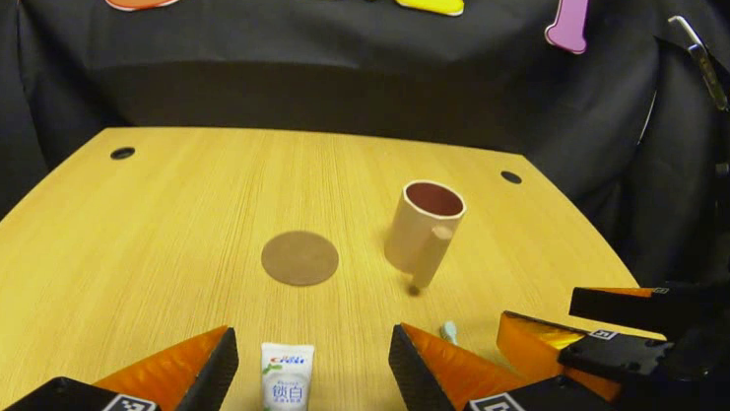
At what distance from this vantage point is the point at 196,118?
600mm

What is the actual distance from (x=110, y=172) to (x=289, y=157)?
1.087 feet

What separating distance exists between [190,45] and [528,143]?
2.970 feet

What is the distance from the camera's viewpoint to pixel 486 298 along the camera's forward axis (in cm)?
36.2

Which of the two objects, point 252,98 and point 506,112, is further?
point 506,112

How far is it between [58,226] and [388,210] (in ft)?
1.609

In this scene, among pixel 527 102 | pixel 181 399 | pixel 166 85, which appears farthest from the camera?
pixel 527 102

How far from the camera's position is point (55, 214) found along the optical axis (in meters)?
0.284

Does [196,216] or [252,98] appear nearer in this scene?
[196,216]

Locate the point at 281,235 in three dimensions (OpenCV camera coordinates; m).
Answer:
(-0.102, 0.042, 0.373)

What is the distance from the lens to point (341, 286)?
32.6cm

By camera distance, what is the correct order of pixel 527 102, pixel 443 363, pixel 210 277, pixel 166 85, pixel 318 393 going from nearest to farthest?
pixel 443 363 < pixel 318 393 < pixel 210 277 < pixel 166 85 < pixel 527 102

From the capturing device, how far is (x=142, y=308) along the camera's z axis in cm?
23.5

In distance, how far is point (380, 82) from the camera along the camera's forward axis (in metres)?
0.630

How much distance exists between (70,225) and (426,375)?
1.502ft

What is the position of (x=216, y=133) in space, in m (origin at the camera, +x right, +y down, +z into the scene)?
(-0.312, -0.176, 0.594)

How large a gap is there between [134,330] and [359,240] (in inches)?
11.26

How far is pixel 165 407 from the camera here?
0.063m

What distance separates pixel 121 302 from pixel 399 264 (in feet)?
1.032

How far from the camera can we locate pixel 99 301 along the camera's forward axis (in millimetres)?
221

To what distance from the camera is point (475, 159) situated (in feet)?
2.397

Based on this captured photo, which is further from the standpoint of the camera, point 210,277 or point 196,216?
point 196,216

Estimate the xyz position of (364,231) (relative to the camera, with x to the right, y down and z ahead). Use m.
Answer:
(-0.001, 0.038, 0.412)
